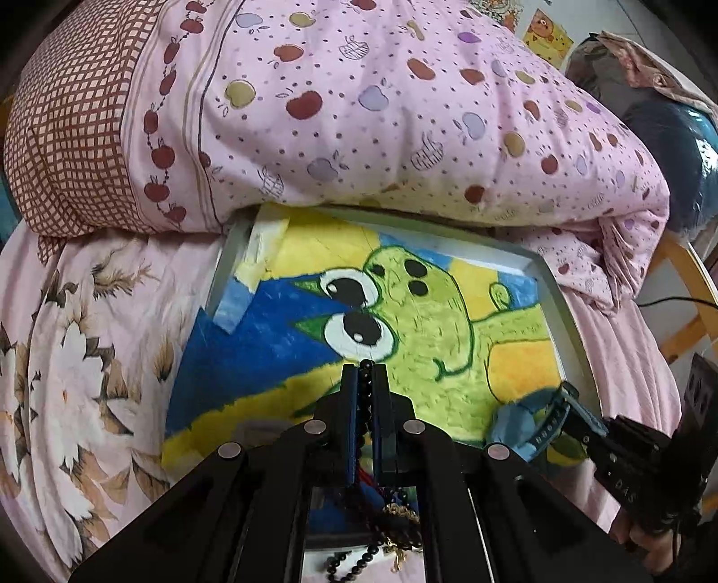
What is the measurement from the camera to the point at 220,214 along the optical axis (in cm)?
17.8

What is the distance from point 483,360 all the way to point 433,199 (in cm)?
14.5

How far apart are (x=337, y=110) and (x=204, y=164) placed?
85 mm

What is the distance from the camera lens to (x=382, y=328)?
0.219 meters

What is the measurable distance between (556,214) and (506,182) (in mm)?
84

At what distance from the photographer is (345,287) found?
0.232 metres

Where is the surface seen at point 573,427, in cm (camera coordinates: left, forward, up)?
(-15.9, 14.4, -9.3)

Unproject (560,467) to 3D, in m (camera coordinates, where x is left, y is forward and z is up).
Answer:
(-0.184, 0.168, -0.151)

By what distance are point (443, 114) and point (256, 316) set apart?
0.191 m

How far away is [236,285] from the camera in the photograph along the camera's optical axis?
0.620 ft

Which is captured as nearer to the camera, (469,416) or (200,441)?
(200,441)

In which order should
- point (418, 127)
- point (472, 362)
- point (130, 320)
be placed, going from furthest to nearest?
point (472, 362) > point (130, 320) > point (418, 127)

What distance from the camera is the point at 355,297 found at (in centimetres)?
22.9

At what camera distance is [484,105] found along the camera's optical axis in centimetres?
14.2

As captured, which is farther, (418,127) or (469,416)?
(469,416)

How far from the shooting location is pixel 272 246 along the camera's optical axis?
0.211 meters

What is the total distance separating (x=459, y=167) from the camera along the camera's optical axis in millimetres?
164

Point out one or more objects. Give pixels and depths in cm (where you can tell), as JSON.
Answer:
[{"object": "shallow grey tray", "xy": [566, 314], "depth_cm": 25.7}, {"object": "black bead necklace", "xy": [359, 561]}]
